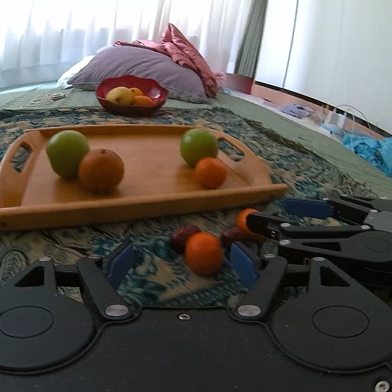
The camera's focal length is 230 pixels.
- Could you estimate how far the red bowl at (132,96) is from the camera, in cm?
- It's about 58.1cm away.
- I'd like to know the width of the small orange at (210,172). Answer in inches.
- I'd estimate 1.7in.
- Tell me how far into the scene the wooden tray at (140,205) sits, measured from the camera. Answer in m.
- The depth is 0.212m.
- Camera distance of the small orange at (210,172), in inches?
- The camera is 10.9in from the small orange at (210,172).
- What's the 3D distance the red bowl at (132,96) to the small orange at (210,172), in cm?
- I get 42.7cm.
